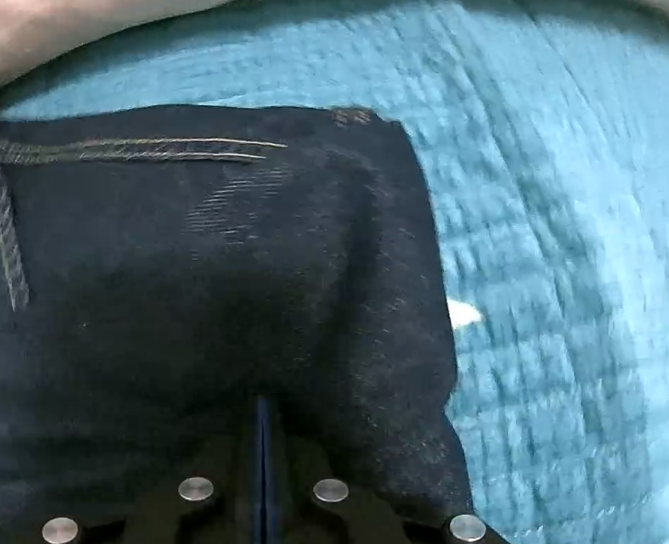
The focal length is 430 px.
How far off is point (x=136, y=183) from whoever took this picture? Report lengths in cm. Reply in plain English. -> 14.8 centimeters, roughly.
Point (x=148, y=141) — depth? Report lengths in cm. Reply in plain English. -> That's 15.6 centimeters.
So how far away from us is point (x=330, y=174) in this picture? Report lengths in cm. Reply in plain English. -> Point (x=330, y=174) sits about 15.0 centimeters away.
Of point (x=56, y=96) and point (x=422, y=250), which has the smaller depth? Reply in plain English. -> Point (x=422, y=250), by the look of it.
